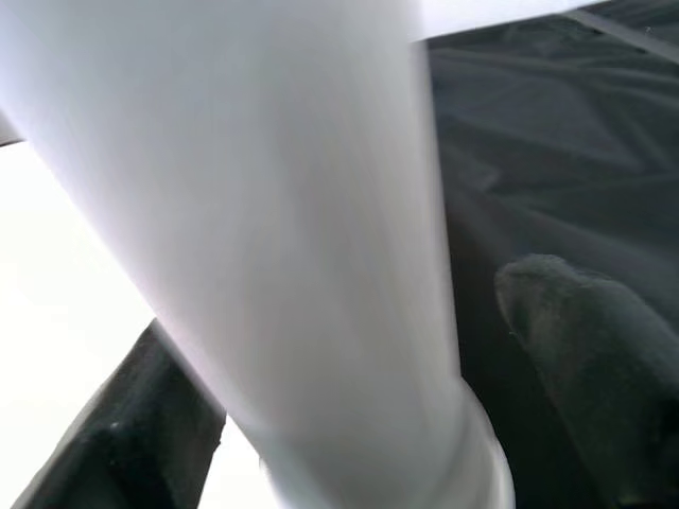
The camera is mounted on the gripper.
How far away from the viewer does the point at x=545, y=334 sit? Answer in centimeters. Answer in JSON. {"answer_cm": 8.0}
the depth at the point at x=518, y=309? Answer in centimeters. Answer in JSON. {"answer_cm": 9.1}
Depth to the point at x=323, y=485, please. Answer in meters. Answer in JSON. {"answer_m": 0.071}
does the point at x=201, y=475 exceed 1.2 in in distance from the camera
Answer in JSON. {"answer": true}
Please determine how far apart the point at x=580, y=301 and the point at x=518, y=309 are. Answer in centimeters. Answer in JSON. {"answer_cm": 1.9}
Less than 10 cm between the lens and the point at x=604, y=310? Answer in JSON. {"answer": true}
